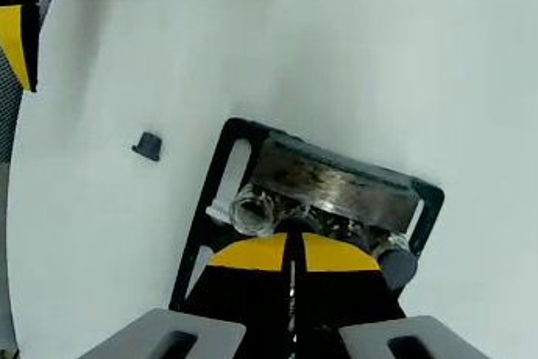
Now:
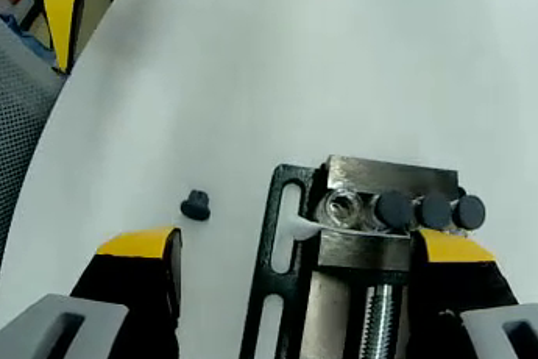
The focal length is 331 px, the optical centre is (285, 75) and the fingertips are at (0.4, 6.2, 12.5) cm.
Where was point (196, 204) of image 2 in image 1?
[147, 147]
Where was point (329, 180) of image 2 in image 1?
[254, 172]
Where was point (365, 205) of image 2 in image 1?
[286, 213]
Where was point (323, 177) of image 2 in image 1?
[256, 159]
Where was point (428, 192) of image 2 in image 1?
[368, 214]
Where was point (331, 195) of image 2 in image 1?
[248, 195]
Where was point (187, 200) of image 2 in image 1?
[139, 143]
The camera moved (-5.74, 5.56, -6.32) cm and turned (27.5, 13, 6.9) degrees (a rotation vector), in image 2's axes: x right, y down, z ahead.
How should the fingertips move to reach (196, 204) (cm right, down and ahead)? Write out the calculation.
In image 1: (147, 147)
Lens distortion: significant, but it mostly cancels in the depth
Without the rotation = (147, 147) rotated by (-27.5, -13, -6.9) degrees = (9, 417)
Disparity in y = 417 - 204 = 213 px
Pixels from centre = 417 - 75 = 342 px
Depth = (focal length * move down - pixels from centre * move ahead) / disparity = (331 * 5.56 - 342 * (-6.32)) / 213 = (1840.36 - (-2161.44)) / 213 = 4001.8 / 213 = 18.8 cm
Right of the camera: about -5.5 cm
Down from the camera: about 8.0 cm
From the fingertips = (right, down, depth) - fingertips = (-5.5, 8.0, 18.8) - (0.4, 6.2, 12.5) = (-5.9, 1.8, 6.3) cm
Would the fingertips close on that exact spot? no
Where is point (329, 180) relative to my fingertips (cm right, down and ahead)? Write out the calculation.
In image 1: (254, 172)
Lens distortion: small
Without the rotation = (254, 172) rotated by (-27.5, -13, -6.9) degrees = (178, 417)
Disparity in y = 417 - 180 = 237 px
Pixels from centre = 417 - 75 = 342 px
Depth = (focal length * move down - pixels from centre * move ahead) / disparity = (331 * 5.56 - 342 * (-6.32)) / 237 = (1840.36 - (-2161.44)) / 237 = 4001.8 / 237 = 16.9 cm
Right of the camera: about 2.4 cm
Down from the camera: about 5.6 cm
From the fingertips = (right, down, depth) - fingertips = (2.4, 5.6, 16.9) - (0.4, 6.2, 12.5) = (2.0, -0.6, 4.4) cm
Would the fingertips close on that exact spot? no
